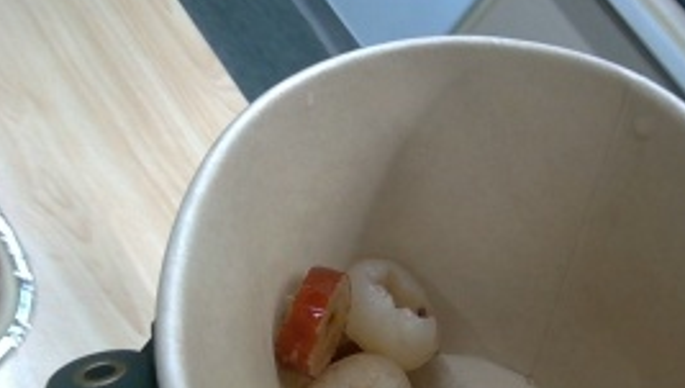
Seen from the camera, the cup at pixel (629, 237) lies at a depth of 0.095 m.
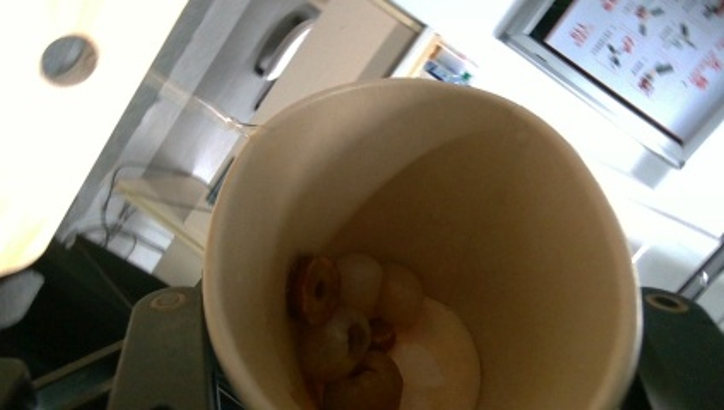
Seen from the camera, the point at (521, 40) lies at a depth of 1.301 m.
